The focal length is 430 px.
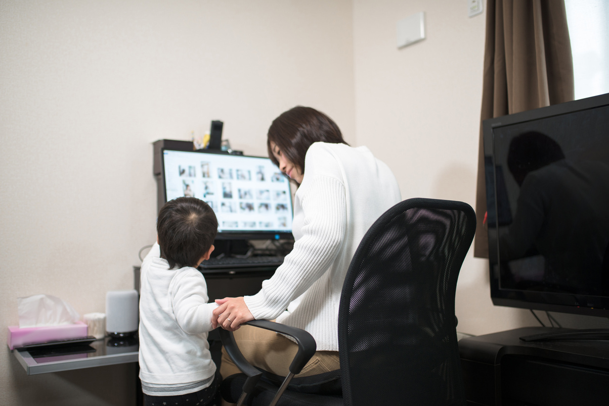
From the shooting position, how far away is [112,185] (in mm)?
1873

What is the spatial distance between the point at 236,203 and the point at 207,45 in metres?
0.83

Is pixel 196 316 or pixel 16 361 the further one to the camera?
pixel 16 361

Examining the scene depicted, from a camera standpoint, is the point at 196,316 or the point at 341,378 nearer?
the point at 341,378

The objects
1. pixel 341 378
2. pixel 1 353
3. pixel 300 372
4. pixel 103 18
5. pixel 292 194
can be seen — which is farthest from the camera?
pixel 292 194

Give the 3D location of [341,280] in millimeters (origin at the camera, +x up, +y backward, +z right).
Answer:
(-196, -1099, 93)

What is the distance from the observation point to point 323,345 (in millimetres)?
1053

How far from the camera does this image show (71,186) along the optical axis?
5.84 ft

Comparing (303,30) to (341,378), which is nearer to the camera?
(341,378)

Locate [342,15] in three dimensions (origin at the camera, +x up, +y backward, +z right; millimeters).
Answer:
(1172, -2713, 235)

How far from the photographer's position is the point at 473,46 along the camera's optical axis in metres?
2.05

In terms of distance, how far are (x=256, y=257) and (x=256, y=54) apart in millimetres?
1140

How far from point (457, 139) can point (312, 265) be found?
138 centimetres

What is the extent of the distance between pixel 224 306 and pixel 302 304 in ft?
0.66

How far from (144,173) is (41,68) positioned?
57 centimetres

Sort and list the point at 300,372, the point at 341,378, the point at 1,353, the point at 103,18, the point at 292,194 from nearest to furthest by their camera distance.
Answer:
1. the point at 341,378
2. the point at 300,372
3. the point at 1,353
4. the point at 103,18
5. the point at 292,194

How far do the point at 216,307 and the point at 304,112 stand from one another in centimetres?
71

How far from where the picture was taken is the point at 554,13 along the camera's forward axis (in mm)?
1661

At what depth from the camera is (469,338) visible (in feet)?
4.80

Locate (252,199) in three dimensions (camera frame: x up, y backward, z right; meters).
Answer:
(0.02, -2.01, -0.24)

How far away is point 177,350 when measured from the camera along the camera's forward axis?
3.87 ft

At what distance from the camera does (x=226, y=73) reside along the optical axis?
87.5 inches

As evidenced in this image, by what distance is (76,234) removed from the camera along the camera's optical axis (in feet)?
5.84
